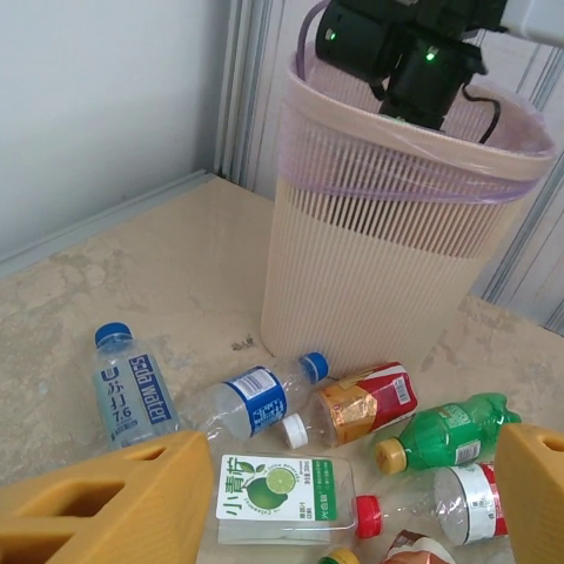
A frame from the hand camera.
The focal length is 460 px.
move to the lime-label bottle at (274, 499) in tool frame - Left 0.06 meters, down 0.24 meters, forward 0.17 meters
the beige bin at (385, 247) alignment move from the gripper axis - Right 0.03 meters, down 0.08 meters
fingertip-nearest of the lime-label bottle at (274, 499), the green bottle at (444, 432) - The lime-label bottle
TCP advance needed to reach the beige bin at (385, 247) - 0.30 meters
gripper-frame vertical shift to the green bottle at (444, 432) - Down 0.25 meters
